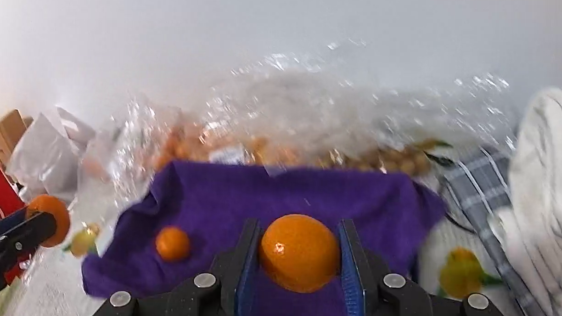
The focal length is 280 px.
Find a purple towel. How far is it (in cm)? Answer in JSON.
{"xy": [207, 200], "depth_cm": 36.0}
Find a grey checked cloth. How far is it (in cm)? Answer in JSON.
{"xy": [486, 173], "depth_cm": 28.1}
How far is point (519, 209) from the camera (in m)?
0.223
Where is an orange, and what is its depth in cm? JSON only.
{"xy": [299, 252], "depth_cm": 9.8}
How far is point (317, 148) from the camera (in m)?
0.355
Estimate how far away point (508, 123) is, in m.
0.283
